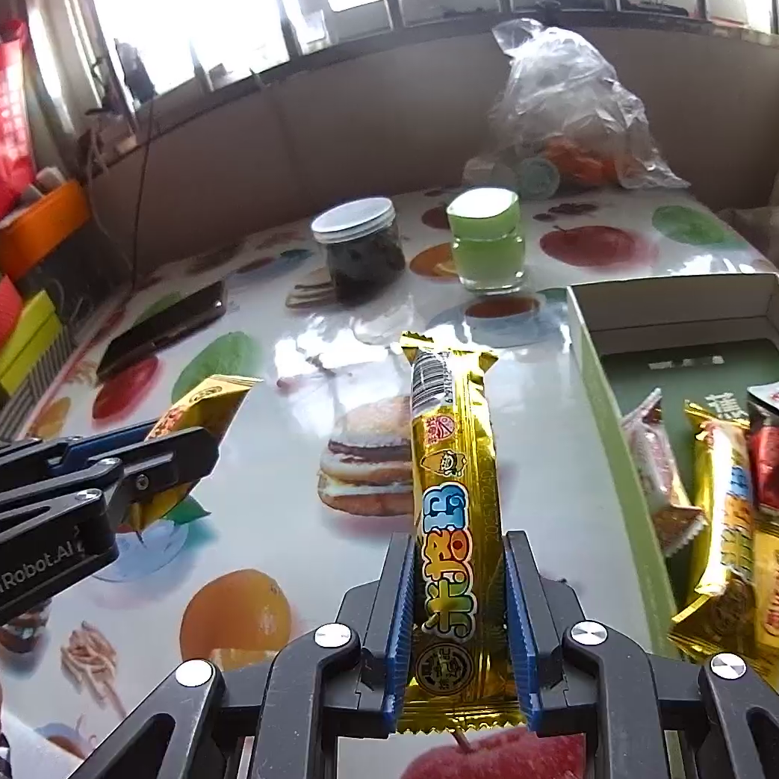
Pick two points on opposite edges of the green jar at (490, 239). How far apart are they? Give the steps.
Physical size ~ 5.0 cm
Edges: (452, 245), (523, 235)
Size in pixels = sqrt((523 - 452)**2 + (245 - 235)**2) = 72 px
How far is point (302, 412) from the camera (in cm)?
27.0
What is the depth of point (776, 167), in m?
0.482
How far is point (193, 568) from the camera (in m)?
0.205
